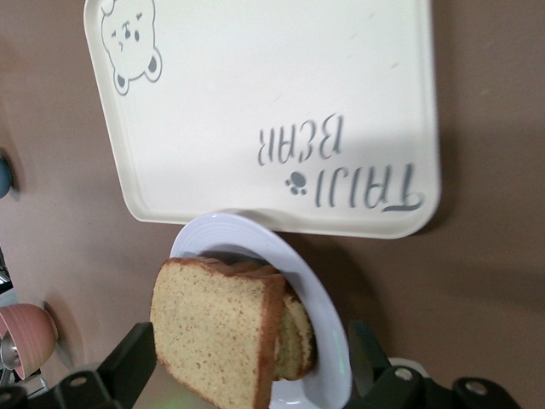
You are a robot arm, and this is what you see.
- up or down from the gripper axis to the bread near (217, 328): down
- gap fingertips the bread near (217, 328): 11.4 centimetres
